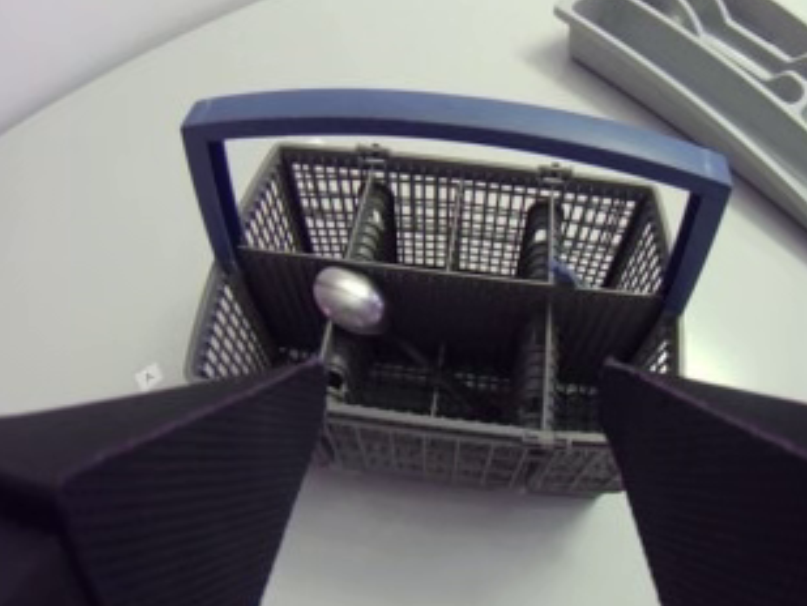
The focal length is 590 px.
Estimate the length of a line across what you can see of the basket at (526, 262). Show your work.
Actual span ≈ 22.4 cm
Opposite edges: (218, 256), (676, 321)
Span in the image = sqrt((676 - 218)^2 + (321 - 256)^2) = 463 px
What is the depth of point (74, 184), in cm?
45.3
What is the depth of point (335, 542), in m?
0.299
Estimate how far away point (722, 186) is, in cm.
20.0
